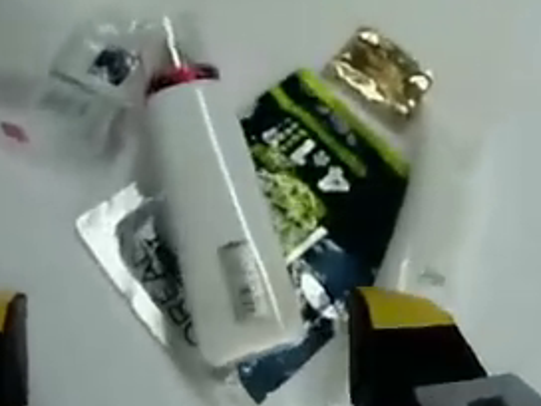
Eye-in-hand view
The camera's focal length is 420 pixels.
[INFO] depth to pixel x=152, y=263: 0.19 m.
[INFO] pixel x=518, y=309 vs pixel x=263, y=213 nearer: Pixel x=263, y=213.
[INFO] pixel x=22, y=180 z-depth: 0.19 m.
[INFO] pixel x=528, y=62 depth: 0.31 m.
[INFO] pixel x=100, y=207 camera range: 0.19 m.
